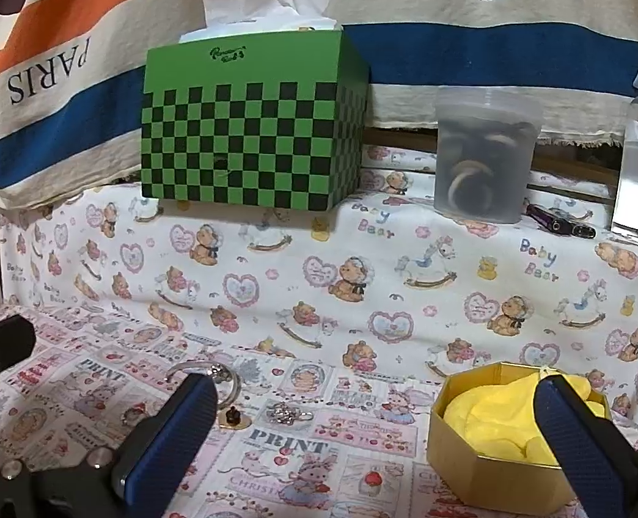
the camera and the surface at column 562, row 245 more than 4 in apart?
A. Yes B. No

A

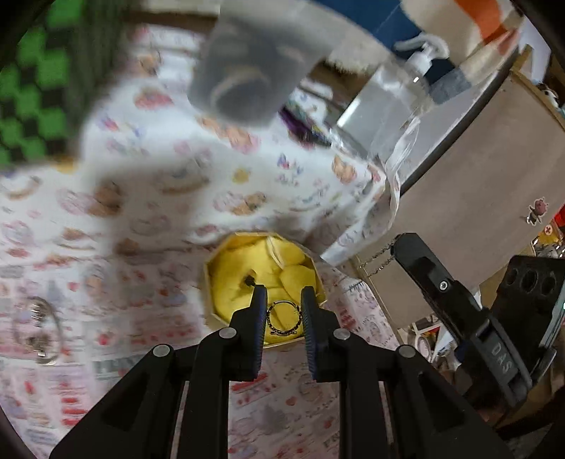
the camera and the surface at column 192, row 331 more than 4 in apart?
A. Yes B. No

A

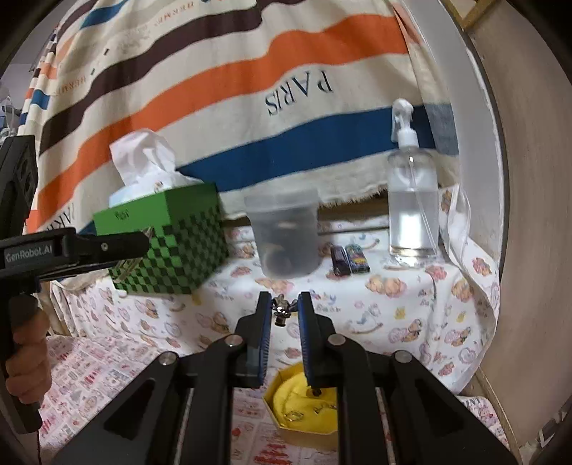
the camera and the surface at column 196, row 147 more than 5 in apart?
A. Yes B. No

A

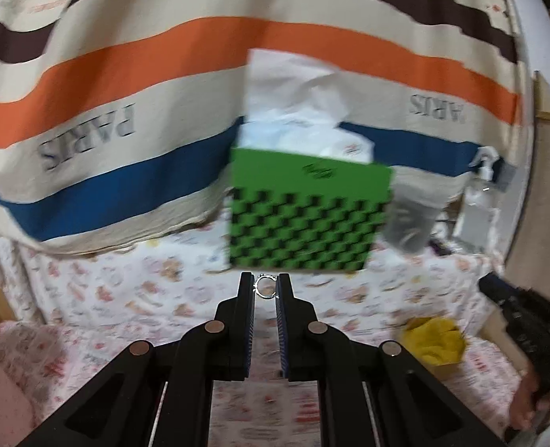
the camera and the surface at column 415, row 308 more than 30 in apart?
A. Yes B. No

B

